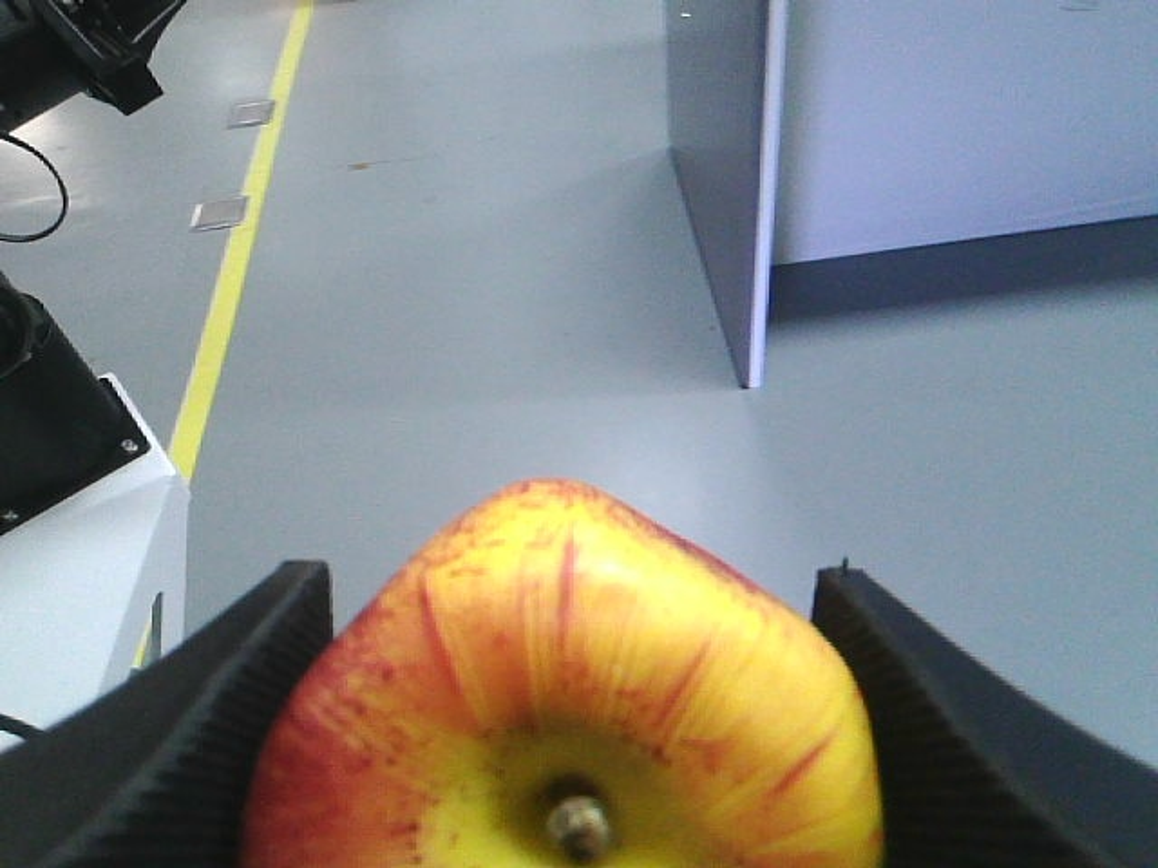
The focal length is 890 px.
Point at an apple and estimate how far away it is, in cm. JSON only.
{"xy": [565, 691], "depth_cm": 8.8}
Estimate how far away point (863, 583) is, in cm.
11.3
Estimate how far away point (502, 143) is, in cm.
219.9
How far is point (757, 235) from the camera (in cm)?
134.4
